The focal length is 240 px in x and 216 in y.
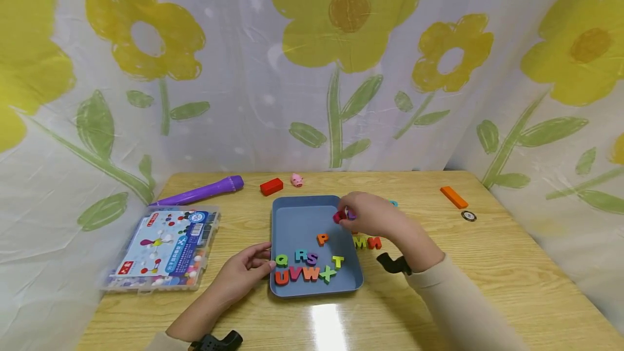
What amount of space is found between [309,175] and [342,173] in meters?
0.111

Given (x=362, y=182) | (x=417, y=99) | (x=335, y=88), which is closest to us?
(x=335, y=88)

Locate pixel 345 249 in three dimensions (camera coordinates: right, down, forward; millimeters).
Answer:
(62, 192, 559)

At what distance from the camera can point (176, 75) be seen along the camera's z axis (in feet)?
1.584

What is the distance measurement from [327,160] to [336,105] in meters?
0.208

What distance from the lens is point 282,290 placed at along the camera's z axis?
0.481m

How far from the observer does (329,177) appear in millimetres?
769

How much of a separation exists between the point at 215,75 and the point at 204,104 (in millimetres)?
86

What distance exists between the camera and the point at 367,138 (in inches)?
27.56

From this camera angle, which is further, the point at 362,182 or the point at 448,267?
the point at 362,182

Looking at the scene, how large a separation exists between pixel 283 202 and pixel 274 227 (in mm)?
92

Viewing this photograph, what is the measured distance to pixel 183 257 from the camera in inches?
18.98

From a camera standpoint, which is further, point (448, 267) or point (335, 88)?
point (335, 88)

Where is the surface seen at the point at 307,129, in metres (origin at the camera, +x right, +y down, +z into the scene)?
(-0.033, -0.138, 0.624)

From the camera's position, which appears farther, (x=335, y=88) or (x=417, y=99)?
(x=417, y=99)

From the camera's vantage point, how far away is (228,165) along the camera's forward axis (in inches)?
28.24

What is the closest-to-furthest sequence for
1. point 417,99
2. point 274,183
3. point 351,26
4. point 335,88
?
point 351,26, point 335,88, point 417,99, point 274,183

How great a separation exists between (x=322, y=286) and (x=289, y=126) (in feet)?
1.387

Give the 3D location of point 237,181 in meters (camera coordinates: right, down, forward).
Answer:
(-0.233, 0.017, 0.674)

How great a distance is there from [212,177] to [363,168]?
0.490m

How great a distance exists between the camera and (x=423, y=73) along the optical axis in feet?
1.854

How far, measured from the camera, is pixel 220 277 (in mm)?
424

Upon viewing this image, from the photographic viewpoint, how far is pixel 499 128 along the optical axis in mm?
723
